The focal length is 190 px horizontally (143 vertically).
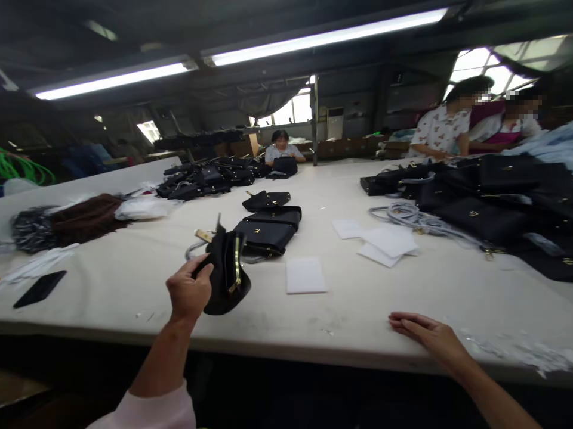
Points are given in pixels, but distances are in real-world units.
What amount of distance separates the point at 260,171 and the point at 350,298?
149.3 centimetres

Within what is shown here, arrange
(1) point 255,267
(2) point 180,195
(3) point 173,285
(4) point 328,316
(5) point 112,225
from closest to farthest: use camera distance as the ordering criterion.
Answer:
(3) point 173,285 < (4) point 328,316 < (1) point 255,267 < (5) point 112,225 < (2) point 180,195

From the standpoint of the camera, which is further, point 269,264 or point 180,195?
point 180,195

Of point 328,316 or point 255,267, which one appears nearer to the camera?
point 328,316

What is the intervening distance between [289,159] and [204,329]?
1721 millimetres

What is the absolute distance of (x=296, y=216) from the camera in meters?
0.82

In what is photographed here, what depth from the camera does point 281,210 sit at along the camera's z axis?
2.854 ft

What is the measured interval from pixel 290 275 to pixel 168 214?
2.931 ft

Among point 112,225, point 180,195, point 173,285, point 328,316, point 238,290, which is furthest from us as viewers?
point 180,195

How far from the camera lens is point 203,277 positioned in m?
0.32

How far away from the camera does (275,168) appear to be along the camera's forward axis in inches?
67.39

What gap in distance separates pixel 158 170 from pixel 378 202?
1.78m

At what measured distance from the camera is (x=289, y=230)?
29.16 inches

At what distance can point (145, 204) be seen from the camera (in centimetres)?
106.2

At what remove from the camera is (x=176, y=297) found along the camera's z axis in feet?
0.92

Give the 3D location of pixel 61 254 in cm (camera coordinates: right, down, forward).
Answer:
(-104.6, 24.9, 81.2)

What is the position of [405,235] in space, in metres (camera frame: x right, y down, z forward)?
(0.440, 0.101, 0.716)

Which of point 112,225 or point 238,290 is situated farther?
point 112,225

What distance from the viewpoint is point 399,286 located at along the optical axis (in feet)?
1.74

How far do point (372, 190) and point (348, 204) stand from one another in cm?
20.4

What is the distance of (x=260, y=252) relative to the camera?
66.4cm

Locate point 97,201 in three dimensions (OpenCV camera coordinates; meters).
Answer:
(-1.059, -0.095, 0.981)

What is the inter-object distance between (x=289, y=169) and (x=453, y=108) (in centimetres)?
131.1
